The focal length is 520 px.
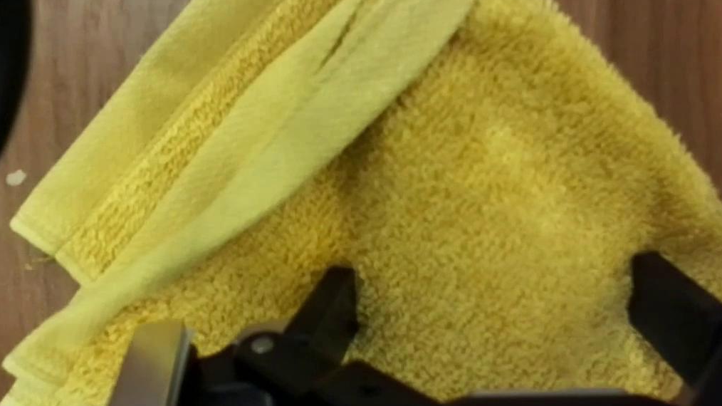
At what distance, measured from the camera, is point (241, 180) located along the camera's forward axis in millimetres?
143

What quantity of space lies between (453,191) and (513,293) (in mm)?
35

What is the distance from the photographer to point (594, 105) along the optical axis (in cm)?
14.2

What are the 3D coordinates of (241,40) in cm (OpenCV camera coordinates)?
(-3.2, -4.4, 14.5)

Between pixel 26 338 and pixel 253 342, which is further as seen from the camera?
pixel 26 338

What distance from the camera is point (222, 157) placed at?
5.70 inches

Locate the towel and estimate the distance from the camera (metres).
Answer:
[495,174], 0.146 metres

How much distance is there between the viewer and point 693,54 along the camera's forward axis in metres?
0.153

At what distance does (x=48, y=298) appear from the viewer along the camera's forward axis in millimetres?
161

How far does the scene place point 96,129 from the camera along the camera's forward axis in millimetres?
150

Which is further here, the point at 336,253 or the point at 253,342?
the point at 336,253

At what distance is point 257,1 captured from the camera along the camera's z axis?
0.144 m

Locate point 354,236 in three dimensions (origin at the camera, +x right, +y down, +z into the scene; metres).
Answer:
(-0.002, 0.010, 0.152)

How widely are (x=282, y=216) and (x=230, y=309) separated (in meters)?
0.031

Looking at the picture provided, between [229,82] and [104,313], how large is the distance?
7.3cm

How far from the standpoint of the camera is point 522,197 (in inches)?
5.80

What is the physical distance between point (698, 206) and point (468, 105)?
0.239 feet
